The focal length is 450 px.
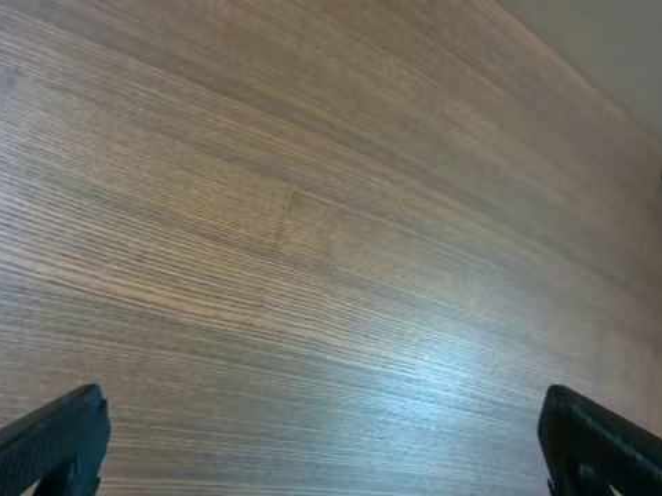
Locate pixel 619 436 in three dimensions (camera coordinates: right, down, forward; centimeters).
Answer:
(4.6, 3.0, 7.1)

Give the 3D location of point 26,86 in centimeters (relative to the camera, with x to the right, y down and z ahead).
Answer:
(-15.9, -8.5, 23.1)

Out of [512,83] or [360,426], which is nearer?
[360,426]

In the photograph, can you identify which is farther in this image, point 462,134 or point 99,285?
point 462,134

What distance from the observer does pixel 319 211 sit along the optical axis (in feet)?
1.02

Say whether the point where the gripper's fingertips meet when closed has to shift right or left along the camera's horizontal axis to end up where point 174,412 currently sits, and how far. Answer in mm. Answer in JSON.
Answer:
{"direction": "left", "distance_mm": 85}

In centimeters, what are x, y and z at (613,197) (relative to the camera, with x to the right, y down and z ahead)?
(32.4, -5.8, 51.4)

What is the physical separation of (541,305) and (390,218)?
0.612 ft

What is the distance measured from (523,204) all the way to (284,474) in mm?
317

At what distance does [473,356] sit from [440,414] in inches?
2.24

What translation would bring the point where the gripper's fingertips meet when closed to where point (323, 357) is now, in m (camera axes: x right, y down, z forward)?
(-0.003, 0.038, 0.201)

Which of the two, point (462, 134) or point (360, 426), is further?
point (462, 134)

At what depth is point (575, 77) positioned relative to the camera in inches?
20.01

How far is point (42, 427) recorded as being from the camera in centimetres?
7.4

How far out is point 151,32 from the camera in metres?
0.27

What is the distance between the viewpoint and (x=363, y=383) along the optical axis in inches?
12.15

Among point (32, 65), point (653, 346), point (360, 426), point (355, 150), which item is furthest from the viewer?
point (653, 346)

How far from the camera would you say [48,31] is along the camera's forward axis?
9.44 inches

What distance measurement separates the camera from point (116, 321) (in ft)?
0.78

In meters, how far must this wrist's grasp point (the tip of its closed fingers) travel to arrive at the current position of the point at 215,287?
0.18

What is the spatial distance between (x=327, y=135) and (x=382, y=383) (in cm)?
18.1

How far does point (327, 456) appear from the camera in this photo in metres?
0.29

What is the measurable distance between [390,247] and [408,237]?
20 millimetres

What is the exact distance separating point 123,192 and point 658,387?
1.918 feet

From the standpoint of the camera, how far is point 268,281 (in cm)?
28.3

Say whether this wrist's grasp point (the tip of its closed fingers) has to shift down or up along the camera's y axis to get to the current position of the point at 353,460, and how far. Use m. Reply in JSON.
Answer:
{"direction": "down", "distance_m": 0.108}

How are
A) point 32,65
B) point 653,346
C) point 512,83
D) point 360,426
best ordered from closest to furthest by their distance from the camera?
point 32,65 < point 360,426 < point 512,83 < point 653,346
